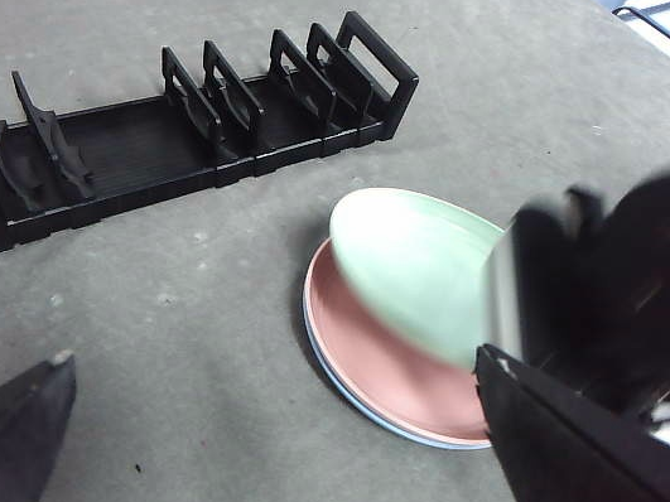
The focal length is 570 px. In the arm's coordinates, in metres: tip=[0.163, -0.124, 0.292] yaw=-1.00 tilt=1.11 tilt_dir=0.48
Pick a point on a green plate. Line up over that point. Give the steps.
Green plate: pixel (419, 265)
Spot straight below the gripper: below the image
Error right in the image: about 0.147 m
Error up in the image: about 0.218 m
Image right, in the arm's axes = (cos(yaw), sin(yaw)) = (cos(-1.00), sin(-1.00)) = (0.540, -0.841)
Image up, in the arm's axes = (-sin(yaw), cos(yaw)) = (0.841, 0.540)
Move = error right * image right + error up * image up = 0.147 * (0.540, -0.841) + 0.218 * (0.841, 0.540) = (0.263, -0.006) m
New position = tip + move = (0.163, -0.124) + (0.263, -0.006) = (0.426, -0.130) m
Distance to move = sqrt(0.263^2 + (-0.006)^2) = 0.263 m
Lined up already (within 0.02 m)? 0.263 >= 0.02, so no
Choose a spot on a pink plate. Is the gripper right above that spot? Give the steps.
Pink plate: pixel (370, 355)
Spot straight below the gripper: below the image
Error right in the image: about 0.115 m
Error up in the image: about 0.164 m
Image right, in the arm's axes = (cos(yaw), sin(yaw)) = (cos(-1.00), sin(-1.00)) = (0.540, -0.841)
Image up, in the arm's axes = (-sin(yaw), cos(yaw)) = (0.841, 0.540)
Move = error right * image right + error up * image up = 0.115 * (0.540, -0.841) + 0.164 * (0.841, 0.540) = (0.200, -0.008) m
New position = tip + move = (0.163, -0.124) + (0.200, -0.008) = (0.363, -0.132) m
Distance to move = sqrt(0.200^2 + (-0.008)^2) = 0.200 m
Lined up (within 0.02 m)? 0.200 >= 0.02, so no
